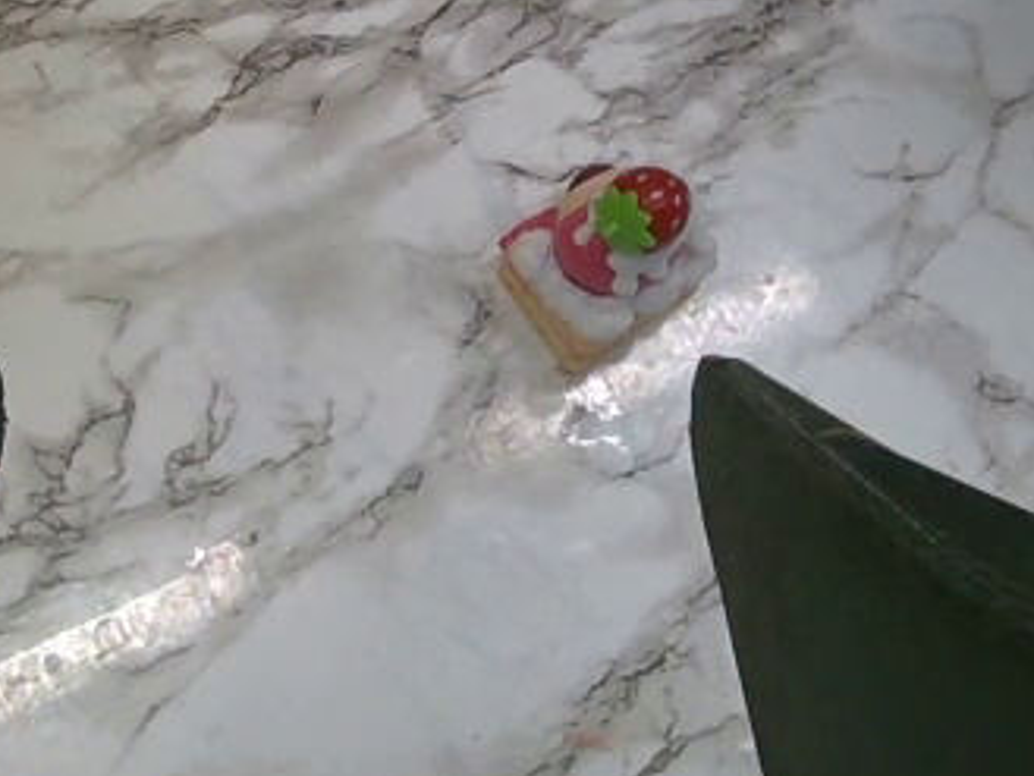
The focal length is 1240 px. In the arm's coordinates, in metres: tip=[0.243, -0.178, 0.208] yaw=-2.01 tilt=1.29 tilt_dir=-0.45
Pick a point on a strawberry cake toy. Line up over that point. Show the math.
Strawberry cake toy: at (614, 259)
Going straight down, the gripper lands at: (334, 599)
Error right in the image ~ 0.068 m
Error up in the image ~ 0.075 m
Image right, in the arm's axes = (cos(yaw), sin(yaw)) = (cos(-2.01), sin(-2.01)) = (-0.425, -0.905)
Image up, in the arm's axes = (-sin(yaw), cos(yaw)) = (0.905, -0.425)
Move = error right * image right + error up * image up = 0.068 * (-0.425, -0.905) + 0.075 * (0.905, -0.425) = (0.039, -0.093) m
Target = tip + move = (0.243, -0.178) + (0.039, -0.093) = (0.282, -0.271) m
Length of the move = sqrt(0.039**2 + (-0.093)**2) = 0.101 m
Lined up before the move (within 0.02 m)? 0.101 >= 0.02, so no
